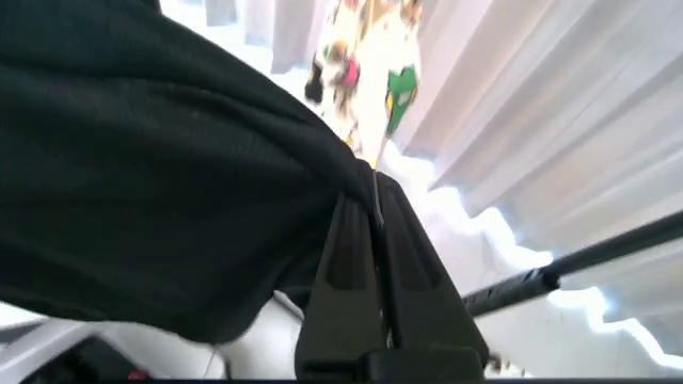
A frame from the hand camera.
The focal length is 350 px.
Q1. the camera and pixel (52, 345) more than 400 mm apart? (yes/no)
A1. Yes.

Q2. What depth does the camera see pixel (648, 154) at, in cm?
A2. Looks like 92.7 cm.

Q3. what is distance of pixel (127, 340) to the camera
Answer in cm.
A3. About 70.9 cm.

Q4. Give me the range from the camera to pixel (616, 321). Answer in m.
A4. Estimated at 1.297 m.

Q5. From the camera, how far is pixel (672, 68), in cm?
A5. Looks like 77.6 cm.

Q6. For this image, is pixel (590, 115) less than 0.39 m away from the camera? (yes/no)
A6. No.

